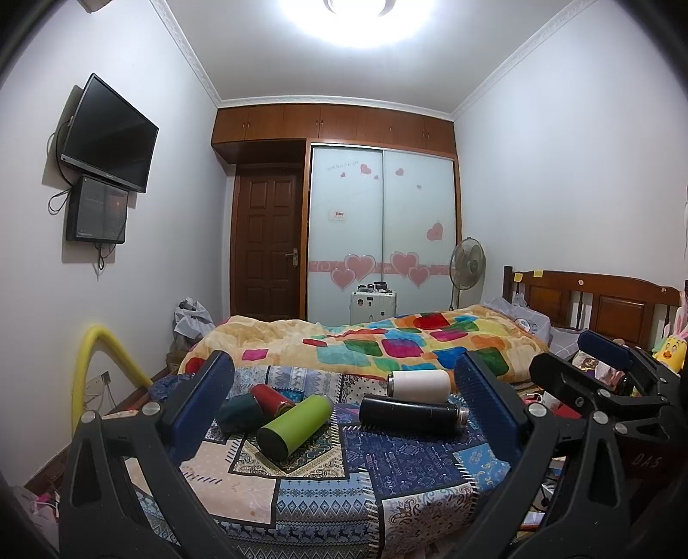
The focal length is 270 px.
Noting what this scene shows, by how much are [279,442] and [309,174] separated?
7.731ft

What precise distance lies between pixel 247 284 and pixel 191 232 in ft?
3.457

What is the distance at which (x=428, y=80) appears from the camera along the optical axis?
182.4 cm

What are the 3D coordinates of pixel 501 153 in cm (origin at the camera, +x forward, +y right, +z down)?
(168.8, 125.8, -99.2)

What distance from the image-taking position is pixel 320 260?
242.4 centimetres

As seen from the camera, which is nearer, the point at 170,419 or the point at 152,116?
the point at 170,419

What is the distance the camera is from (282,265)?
117.27 inches

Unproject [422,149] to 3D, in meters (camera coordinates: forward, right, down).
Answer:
(2.410, 0.791, -1.303)

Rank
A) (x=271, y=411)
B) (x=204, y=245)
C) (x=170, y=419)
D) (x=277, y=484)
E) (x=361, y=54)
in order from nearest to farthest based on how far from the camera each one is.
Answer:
(x=170, y=419), (x=277, y=484), (x=271, y=411), (x=361, y=54), (x=204, y=245)

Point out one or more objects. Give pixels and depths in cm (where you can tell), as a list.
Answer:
- wardrobe [383, 232]: 244.7 cm
- patterned blue cloth [387, 469]: 32.9 cm
- colourful blanket [387, 344]: 104.8 cm
- yellow tube [122, 352]

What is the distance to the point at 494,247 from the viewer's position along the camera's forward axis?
1.926 metres

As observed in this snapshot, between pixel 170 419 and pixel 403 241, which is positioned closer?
pixel 170 419

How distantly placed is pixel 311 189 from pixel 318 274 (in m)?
0.805

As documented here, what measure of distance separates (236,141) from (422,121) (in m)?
1.940

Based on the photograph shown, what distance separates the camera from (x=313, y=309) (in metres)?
2.437

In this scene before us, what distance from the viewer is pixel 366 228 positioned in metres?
2.437

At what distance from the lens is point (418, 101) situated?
2.234m

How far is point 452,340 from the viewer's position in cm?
109.3
